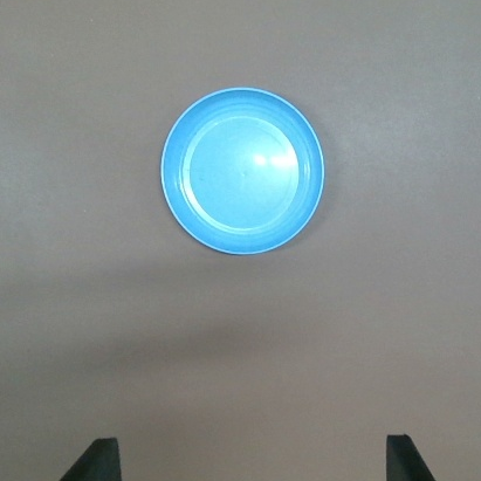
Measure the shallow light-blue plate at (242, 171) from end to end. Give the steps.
Physical size ≈ 19.6 cm
Edge pixels: (242, 88), (242, 253)
Apparent size = 253 - 88 = 165 px
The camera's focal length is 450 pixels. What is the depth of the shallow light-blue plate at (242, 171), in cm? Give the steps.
Depth = focal length · physical size / apparent size = 450 · 19.6 / 165 = 53.5 cm
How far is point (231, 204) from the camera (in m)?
0.566
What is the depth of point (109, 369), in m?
0.616
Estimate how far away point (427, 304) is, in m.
0.596
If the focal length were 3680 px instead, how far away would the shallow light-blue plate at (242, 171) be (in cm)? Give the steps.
Depth = focal length · physical size / apparent size = 3680 · 19.6 / 165 = 437.1 cm
